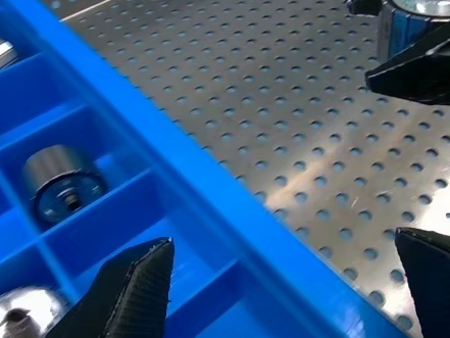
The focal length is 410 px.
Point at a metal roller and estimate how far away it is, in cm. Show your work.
Location: (65, 182)
Edge pixels: (32, 197), (90, 161)
Span in the image = sqrt((90 - 32)^2 + (197 - 161)^2) = 68 px
Physical span ≈ 3.0 cm
Depth = focal length * physical span / span in the image = 410 * 3.0 / 68 = 18.1 cm
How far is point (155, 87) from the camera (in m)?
0.275
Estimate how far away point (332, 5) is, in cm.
32.6
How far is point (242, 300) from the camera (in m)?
0.170
